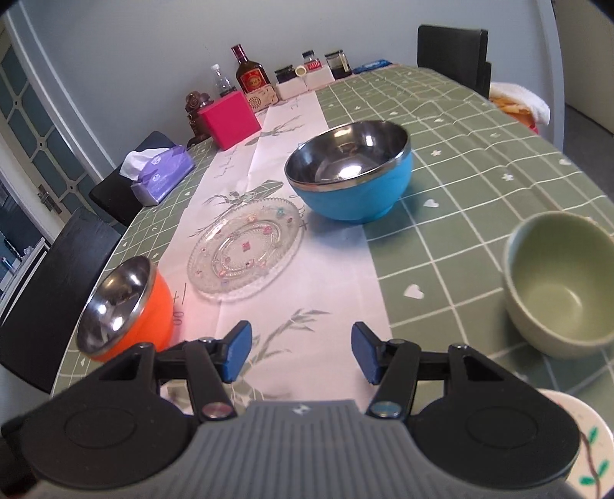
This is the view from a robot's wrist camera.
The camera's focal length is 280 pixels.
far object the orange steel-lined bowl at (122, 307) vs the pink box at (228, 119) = The pink box
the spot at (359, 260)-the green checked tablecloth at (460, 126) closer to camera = The spot at (359, 260)
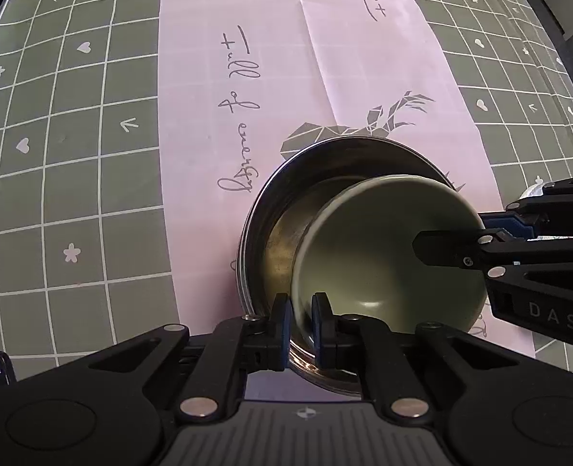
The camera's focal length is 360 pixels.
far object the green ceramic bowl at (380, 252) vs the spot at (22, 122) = The spot at (22, 122)
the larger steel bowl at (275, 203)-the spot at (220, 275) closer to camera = The larger steel bowl at (275, 203)
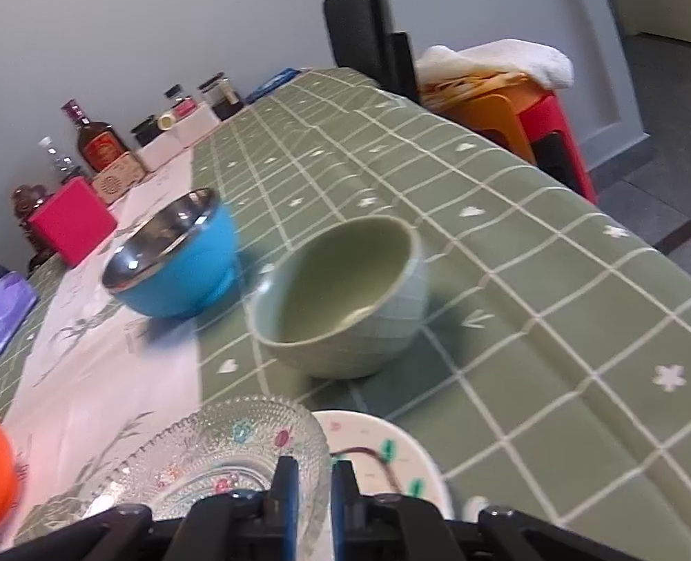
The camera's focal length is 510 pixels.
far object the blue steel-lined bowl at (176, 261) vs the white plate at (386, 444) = The blue steel-lined bowl
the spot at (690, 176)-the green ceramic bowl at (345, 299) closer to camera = The green ceramic bowl at (345, 299)
